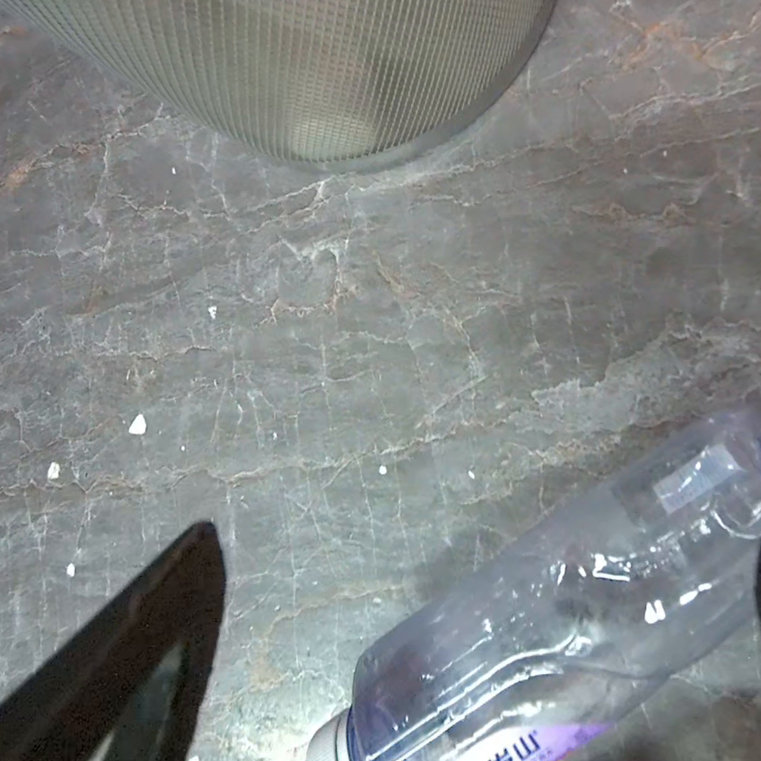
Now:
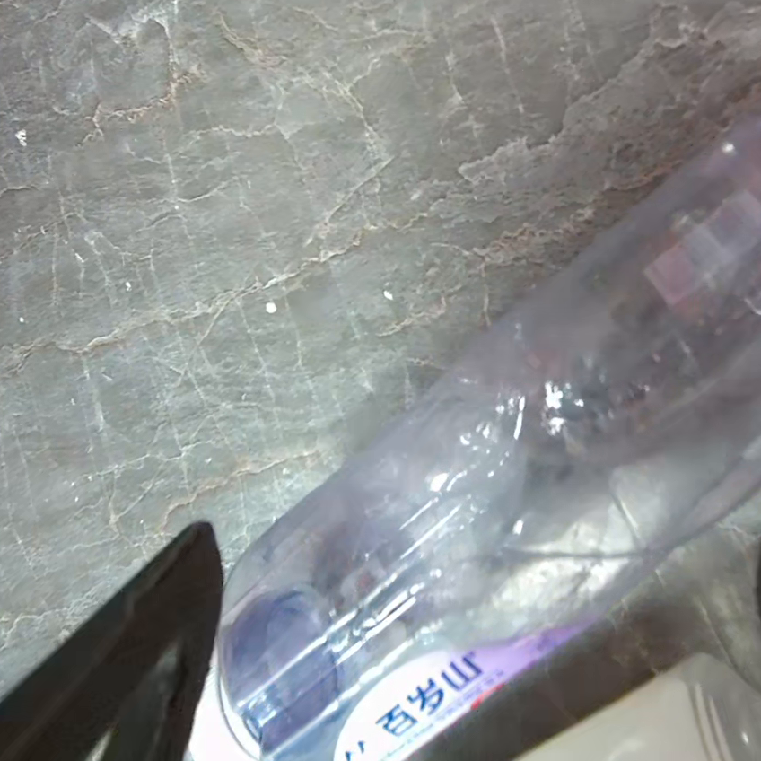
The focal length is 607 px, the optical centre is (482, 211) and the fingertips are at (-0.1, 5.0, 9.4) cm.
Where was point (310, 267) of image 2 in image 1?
[416, 445]
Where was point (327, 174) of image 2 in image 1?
[438, 379]
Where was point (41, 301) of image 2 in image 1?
[202, 436]
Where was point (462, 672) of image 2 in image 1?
[527, 746]
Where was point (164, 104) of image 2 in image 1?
[326, 308]
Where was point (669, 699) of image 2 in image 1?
out of view
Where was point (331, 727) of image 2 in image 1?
out of view
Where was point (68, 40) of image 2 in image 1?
[262, 250]
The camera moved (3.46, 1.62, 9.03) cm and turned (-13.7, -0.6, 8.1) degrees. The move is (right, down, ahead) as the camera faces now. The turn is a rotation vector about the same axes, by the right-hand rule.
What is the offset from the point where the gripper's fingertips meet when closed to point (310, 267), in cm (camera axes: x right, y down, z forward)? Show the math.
Match in image 1: (416, 445)
Lens distortion: small
With the camera's turn undone = (416, 445) rotated by (13.7, 0.6, -8.1) degrees = (448, 296)
Disparity in x = 448 − 310 = 138 px
Pixels from centre = 448 − 482 = -34 px
Depth = (focal length × move right − pixels from centre × move ahead) / disparity = (607 × 3.46 − (-34) × 9.03) / 138 = (2100.22 − (-307.02)) / 138 = 2407.24 / 138 = 17.4 cm
Right of the camera = (x − centre x) × depth / focal length = (310 − 482) × 17.4 / 607 = -4.9 cm
Down from the camera = (y − centre y) × depth / focal length = (267 − 211) × 17.4 / 607 = 1.6 cm
Offset = (right, down, depth) − fingertips = (-4.9, 1.6, 17.4) − (-0.1, 5.0, 9.4) = (-4.8, -3.4, 8.0) cm
Would closing now pinch that exact spot? no
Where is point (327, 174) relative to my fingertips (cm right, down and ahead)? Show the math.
Match in image 1: (438, 379)
Lens distortion: small
With the camera's turn undone = (438, 379) rotated by (13.7, 0.6, -8.1) degrees = (459, 234)
Disparity in x = 459 − 327 = 132 px
Pixels from centre = 459 − 482 = -23 px
Depth = (focal length × move right − pixels from centre × move ahead) / disparity = (607 × 3.46 − (-23) × 9.03) / 132 = (2100.22 − (-207.69)) / 132 = 2307.91 / 132 = 17.5 cm
Right of the camera = (x − centre x) × depth / focal length = (327 − 482) × 17.5 / 607 = -4.5 cm
Down from the camera = (y − centre y) × depth / focal length = (174 − 211) × 17.5 / 607 = -1.1 cm
Offset = (right, down, depth) − fingertips = (-4.5, -1.1, 17.5) − (-0.1, 5.0, 9.4) = (-4.4, -6.1, 8.1) cm
Would closing now pinch that exact spot? no
